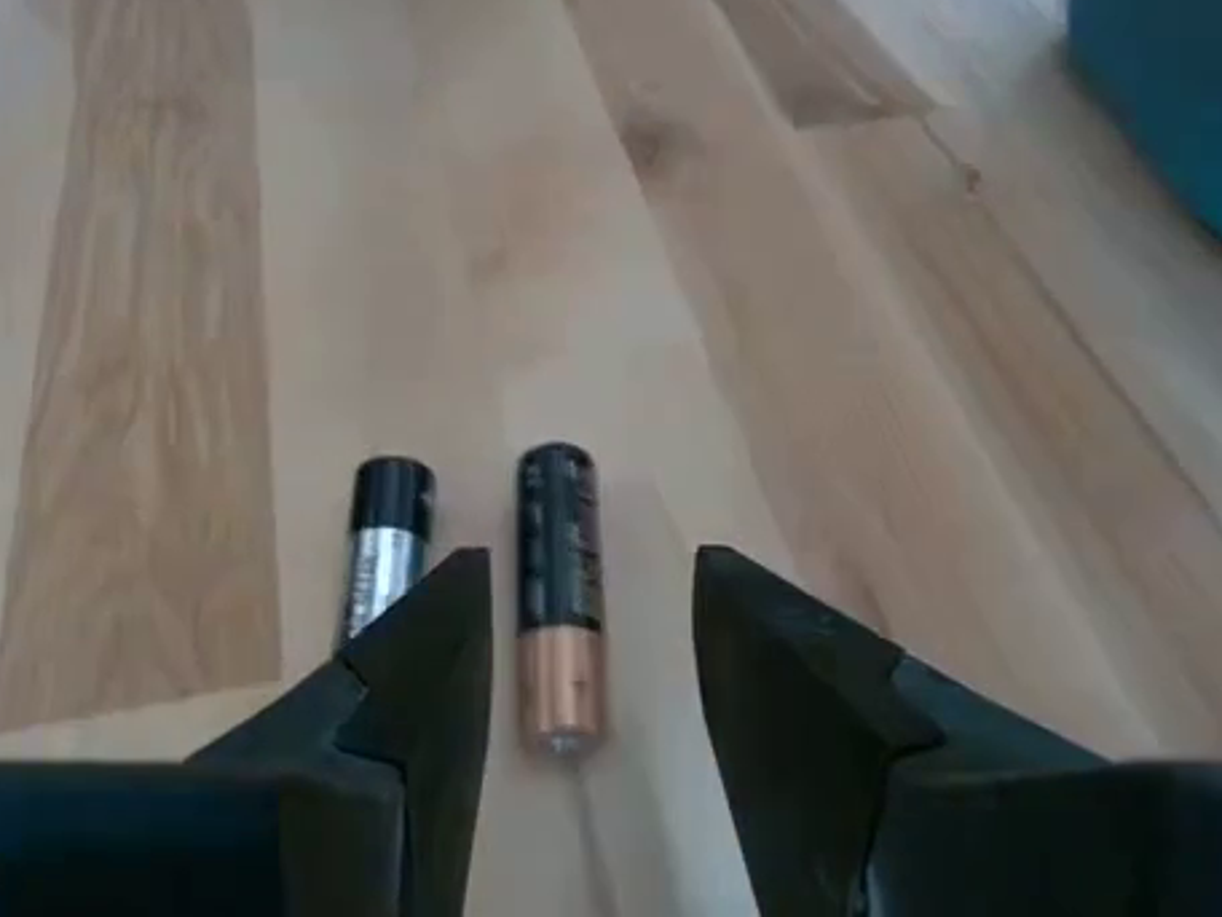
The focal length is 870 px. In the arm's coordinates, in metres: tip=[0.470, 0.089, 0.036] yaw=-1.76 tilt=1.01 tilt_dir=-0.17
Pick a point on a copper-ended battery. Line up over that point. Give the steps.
Copper-ended battery: pixel (556, 591)
Going straight down, the gripper lands at: (580, 669)
Gap right in the image ≈ -0.002 m
Gap up in the image ≈ 0.013 m
Image right, in the arm's axes = (cos(yaw), sin(yaw)) = (cos(-1.76), sin(-1.76)) = (-0.188, -0.982)
Image up, in the arm's axes = (-sin(yaw), cos(yaw)) = (0.982, -0.188)
Move = gap right * image right + gap up * image up = -0.002 * (-0.188, -0.982) + 0.013 * (0.982, -0.188) = (0.013, 0.000) m
Goal = tip + move = (0.470, 0.089) + (0.013, 0.000) = (0.483, 0.089) m
Length of the move = sqrt(0.013^2 + 0.000^2) = 0.013 m
Lined up before the move (within 0.02 m)? 0.013 < 0.02, so yes
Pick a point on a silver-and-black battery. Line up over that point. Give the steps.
Silver-and-black battery: pixel (381, 548)
Going straight down, the gripper lands at: (580, 669)
Gap right in the image ≈ -0.030 m
Gap up in the image ≈ 0.019 m
Image right, in the arm's axes = (cos(yaw), sin(yaw)) = (cos(-1.76), sin(-1.76)) = (-0.188, -0.982)
Image up, in the arm's axes = (-sin(yaw), cos(yaw)) = (0.982, -0.188)
Move = gap right * image right + gap up * image up = -0.030 * (-0.188, -0.982) + 0.019 * (0.982, -0.188) = (0.024, 0.026) m
Goal = tip + move = (0.470, 0.089) + (0.024, 0.026) = (0.494, 0.115) m
Length of the move = sqrt(0.024^2 + 0.026^2) = 0.035 m
Lined up before the move (within 0.02 m)? 0.035 >= 0.02, so no
